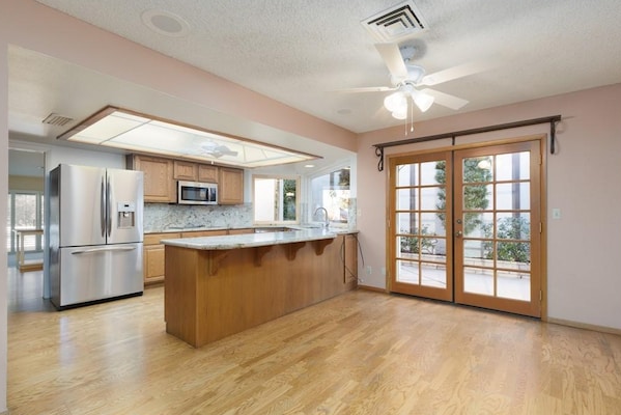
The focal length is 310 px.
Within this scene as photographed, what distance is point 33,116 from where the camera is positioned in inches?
124

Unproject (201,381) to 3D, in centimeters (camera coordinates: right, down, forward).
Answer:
(-75, 120, 214)

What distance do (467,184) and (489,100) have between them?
0.98 meters

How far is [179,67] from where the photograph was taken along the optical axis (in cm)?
260

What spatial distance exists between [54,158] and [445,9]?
5.01 m

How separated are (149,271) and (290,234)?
2.53 m

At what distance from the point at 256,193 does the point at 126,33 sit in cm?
439

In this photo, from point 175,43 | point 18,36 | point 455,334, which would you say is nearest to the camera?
point 18,36

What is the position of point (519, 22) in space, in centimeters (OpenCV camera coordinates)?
(136, -120, 202)

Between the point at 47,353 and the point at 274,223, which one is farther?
the point at 274,223

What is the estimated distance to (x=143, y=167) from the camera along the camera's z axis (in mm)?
4881

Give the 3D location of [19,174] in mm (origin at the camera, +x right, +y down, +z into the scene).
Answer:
(-8130, -904, 8910)

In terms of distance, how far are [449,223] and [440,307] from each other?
105 cm

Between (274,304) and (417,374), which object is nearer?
(417,374)

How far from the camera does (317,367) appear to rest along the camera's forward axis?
2.32m

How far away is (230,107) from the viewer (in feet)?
9.72

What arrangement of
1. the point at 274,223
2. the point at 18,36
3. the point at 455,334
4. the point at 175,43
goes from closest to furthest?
the point at 18,36 < the point at 175,43 < the point at 455,334 < the point at 274,223

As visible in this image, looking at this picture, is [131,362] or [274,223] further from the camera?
[274,223]

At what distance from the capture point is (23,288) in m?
4.92

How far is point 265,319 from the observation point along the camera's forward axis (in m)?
3.32

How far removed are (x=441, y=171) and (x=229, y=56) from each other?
2.88m

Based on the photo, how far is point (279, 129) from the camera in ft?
11.5

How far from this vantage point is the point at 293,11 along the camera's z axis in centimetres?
196
